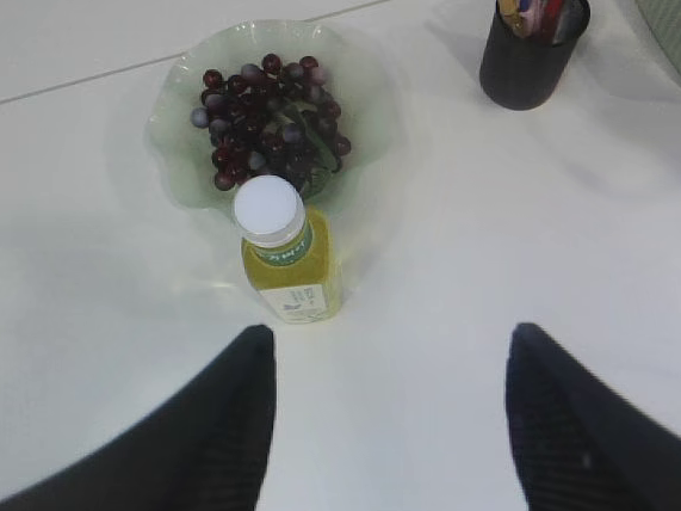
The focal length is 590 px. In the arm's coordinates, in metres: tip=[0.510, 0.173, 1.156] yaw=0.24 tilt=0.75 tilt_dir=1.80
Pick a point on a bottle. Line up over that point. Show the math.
Bottle: pixel (289, 262)
Where the gripper would land: (382, 427)
Error right in the image ≈ -0.062 m
Error up in the image ≈ 0.095 m
Image right, in the arm's axes = (cos(yaw), sin(yaw)) = (cos(0.24), sin(0.24)) = (0.971, 0.238)
Image up, in the arm's axes = (-sin(yaw), cos(yaw)) = (-0.238, 0.971)
Move = error right × image right + error up × image up = -0.062 × (0.971, 0.238) + 0.095 × (-0.238, 0.971) = (-0.083, 0.077) m
Goal = tip + move = (0.510, 0.173) + (-0.083, 0.077) = (0.427, 0.250) m
Length of the move = √((-0.083)² + 0.077²) = 0.113 m
Lined up to begin with (within 0.02 m)? 0.113 ≥ 0.02, so no
